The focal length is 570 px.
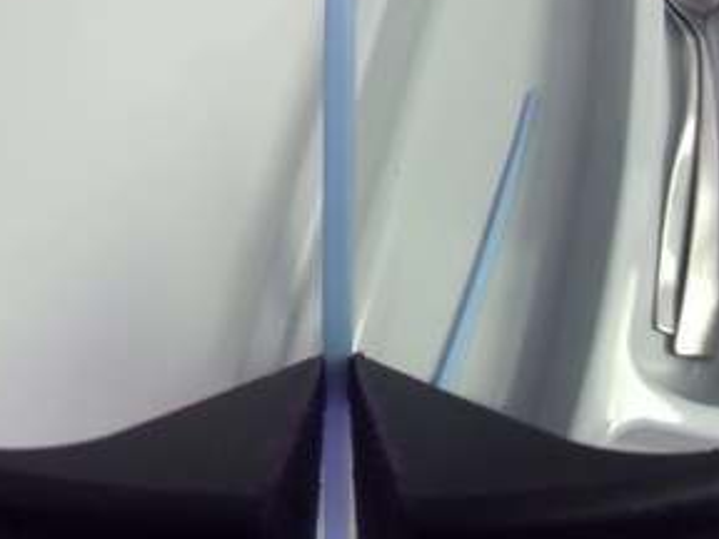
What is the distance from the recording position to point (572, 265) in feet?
0.542

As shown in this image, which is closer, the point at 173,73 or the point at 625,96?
the point at 625,96

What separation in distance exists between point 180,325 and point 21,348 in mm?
72

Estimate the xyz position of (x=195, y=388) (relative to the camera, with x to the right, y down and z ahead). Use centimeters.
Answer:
(-5.5, 4.1, 18.5)

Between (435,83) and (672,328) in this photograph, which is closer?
(672,328)

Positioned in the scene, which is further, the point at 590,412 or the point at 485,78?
the point at 485,78

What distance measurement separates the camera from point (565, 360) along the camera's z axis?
0.149m

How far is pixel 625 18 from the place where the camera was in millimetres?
154

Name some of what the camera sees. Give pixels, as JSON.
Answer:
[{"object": "thin blue stick", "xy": [333, 101]}]

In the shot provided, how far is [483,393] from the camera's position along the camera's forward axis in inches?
6.85

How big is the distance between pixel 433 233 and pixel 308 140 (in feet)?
0.189

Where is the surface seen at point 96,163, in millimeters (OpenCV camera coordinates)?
(-107, -42, 211)

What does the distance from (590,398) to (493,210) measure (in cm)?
7.9

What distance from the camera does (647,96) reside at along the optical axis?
13.9 centimetres

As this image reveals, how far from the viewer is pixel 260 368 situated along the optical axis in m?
0.140

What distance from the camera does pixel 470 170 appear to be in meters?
0.192

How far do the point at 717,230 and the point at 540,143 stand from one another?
0.240 ft

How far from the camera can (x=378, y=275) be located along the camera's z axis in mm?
186
